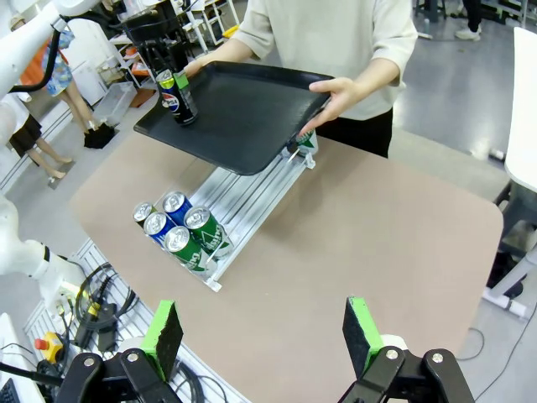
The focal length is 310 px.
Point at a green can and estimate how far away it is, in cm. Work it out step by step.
Location: (179, 243)
Opposite edges: (179, 260), (198, 244)
Size in the image = √((198 - 179)² + (260 - 244)²) = 25 px
Physical size ≈ 4.5 cm
Distance from the camera = focal length × physical size / size in the image = 310 × 4.5 / 25 = 55.8 cm
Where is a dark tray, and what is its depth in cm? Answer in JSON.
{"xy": [254, 107], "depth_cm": 60.3}
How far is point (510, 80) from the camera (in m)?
1.944
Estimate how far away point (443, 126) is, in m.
1.839
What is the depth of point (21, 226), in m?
2.544
